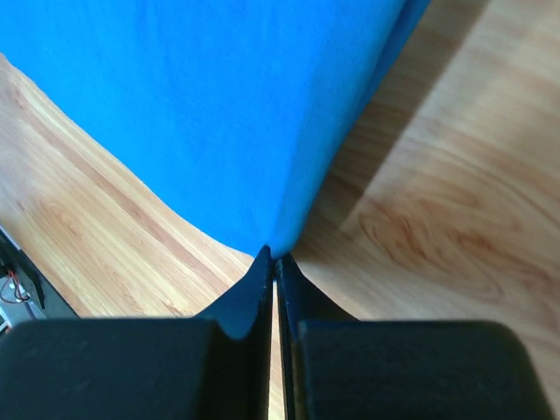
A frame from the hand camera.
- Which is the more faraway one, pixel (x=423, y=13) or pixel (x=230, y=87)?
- It's pixel (x=230, y=87).
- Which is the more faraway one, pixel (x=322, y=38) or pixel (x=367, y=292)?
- It's pixel (x=367, y=292).
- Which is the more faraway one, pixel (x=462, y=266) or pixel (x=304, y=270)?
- It's pixel (x=304, y=270).
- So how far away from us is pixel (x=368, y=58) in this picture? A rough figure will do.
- Approximately 9 cm.
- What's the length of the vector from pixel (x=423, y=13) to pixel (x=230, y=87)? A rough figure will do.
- Close to 6 cm.
